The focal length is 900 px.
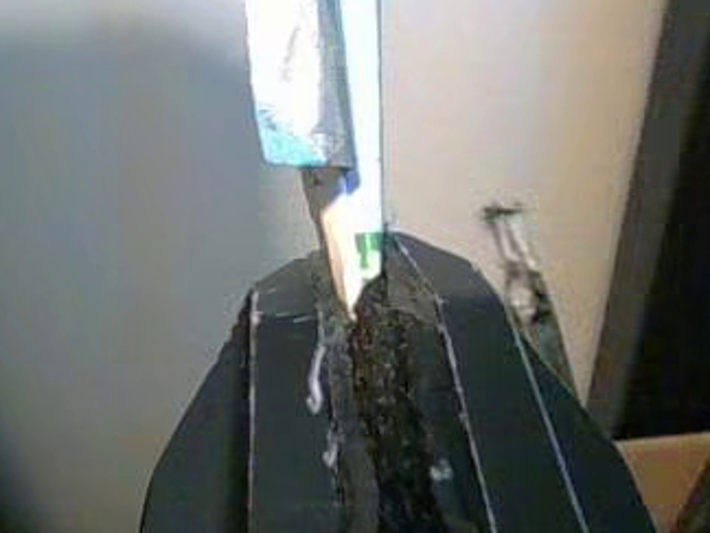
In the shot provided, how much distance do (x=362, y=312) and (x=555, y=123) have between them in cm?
41.1

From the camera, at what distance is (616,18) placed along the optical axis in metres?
0.436

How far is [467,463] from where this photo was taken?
0.227 feet

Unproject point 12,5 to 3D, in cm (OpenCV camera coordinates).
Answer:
(-16.0, -12.1, 39.5)

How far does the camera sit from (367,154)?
8.4 cm

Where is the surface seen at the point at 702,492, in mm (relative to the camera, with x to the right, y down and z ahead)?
(174, 113, 483)

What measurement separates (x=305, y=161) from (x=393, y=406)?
0.075 feet

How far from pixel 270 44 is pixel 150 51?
36.4 cm

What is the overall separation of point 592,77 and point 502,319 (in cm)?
40.4

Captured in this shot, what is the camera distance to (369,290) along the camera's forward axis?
0.086 meters

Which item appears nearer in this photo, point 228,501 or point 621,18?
point 228,501

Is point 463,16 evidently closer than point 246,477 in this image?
No

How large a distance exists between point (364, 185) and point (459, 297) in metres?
0.014

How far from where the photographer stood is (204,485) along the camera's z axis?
71mm

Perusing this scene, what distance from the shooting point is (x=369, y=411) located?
0.075 meters

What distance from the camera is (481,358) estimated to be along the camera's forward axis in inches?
3.04

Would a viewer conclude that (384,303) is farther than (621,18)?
No

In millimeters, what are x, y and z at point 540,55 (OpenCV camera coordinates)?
(91, -105, 447)

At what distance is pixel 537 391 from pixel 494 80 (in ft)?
1.304

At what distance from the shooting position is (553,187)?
1.646 ft

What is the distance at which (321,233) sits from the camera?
8.6cm
